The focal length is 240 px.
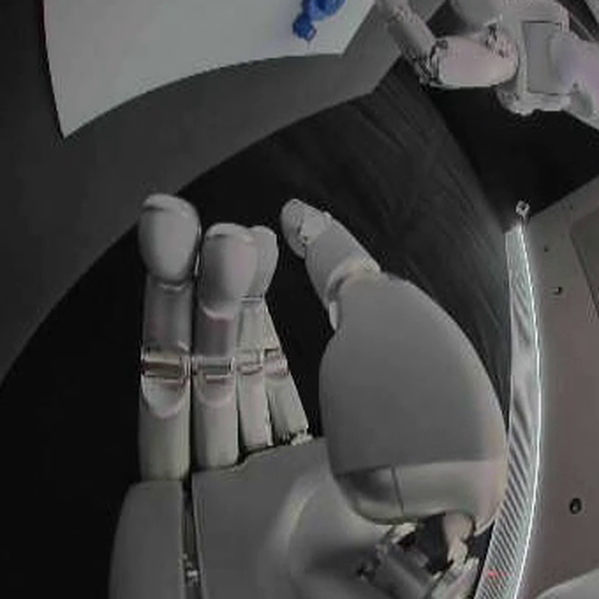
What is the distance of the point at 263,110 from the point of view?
0.287m

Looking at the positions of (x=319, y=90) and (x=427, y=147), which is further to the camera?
(x=427, y=147)

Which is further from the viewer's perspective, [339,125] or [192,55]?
[339,125]

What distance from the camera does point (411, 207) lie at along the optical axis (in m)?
1.252

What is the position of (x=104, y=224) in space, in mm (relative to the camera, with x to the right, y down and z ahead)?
(-190, -58, 184)

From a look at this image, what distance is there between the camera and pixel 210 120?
0.219 meters

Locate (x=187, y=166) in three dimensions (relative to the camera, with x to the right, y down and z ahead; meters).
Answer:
(-0.132, -0.125, 0.247)

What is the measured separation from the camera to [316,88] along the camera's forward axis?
35.8 cm

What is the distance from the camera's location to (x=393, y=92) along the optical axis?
1634 millimetres

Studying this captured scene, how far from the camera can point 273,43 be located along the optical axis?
0.187m

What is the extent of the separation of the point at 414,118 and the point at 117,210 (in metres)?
2.220

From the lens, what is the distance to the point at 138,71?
108 millimetres

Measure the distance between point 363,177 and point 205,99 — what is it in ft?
3.513

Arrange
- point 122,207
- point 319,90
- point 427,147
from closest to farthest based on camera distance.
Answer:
point 122,207 → point 319,90 → point 427,147

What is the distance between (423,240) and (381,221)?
342 millimetres

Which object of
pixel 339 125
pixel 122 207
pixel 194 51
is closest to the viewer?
pixel 194 51

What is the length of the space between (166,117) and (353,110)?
141.1 cm

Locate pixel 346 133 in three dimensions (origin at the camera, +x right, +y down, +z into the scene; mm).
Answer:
(244, -719, 1148)

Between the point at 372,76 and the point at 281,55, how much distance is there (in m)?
0.467

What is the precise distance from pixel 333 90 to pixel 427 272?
1.001 metres

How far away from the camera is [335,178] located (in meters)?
1.017

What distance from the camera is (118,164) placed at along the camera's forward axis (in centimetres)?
15.4

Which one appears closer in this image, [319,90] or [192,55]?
[192,55]
